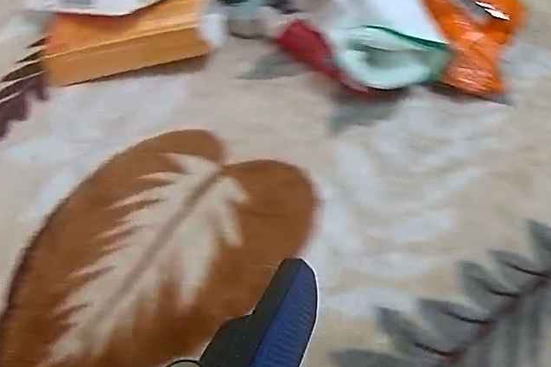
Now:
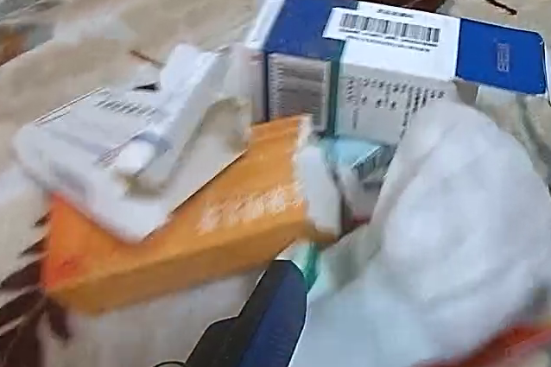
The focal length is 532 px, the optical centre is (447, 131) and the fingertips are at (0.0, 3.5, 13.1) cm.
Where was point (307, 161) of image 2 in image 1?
[205, 10]
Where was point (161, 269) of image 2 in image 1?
[115, 46]
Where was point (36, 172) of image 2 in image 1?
[43, 6]
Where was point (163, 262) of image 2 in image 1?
[117, 40]
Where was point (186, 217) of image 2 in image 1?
[134, 18]
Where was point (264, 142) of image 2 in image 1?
out of view
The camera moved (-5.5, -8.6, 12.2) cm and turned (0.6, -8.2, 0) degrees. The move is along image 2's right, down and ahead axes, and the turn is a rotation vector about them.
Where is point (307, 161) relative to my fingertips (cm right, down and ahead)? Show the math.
Same point in image 1: (205, 10)
Lens distortion: too large to triangulate
Depth by eye ≈ 16.5 cm
Right of the camera ≈ -4.5 cm
Down from the camera ≈ 1.0 cm
Offset = (right, down, depth) − fingertips = (-4.5, 1.0, 16.5) − (0.0, 3.5, 13.1) = (-4.5, -2.5, 3.4) cm
Between the fingers? no
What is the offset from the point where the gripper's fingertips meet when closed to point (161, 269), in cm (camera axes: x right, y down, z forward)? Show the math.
Same point in image 1: (115, 46)
Lens distortion: too large to triangulate
Depth by eye ≈ 14.3 cm
Right of the camera ≈ -8.8 cm
Down from the camera ≈ 4.3 cm
Offset = (right, down, depth) − fingertips = (-8.8, 4.3, 14.3) − (0.0, 3.5, 13.1) = (-8.8, 0.8, 1.2) cm
Between the fingers? no
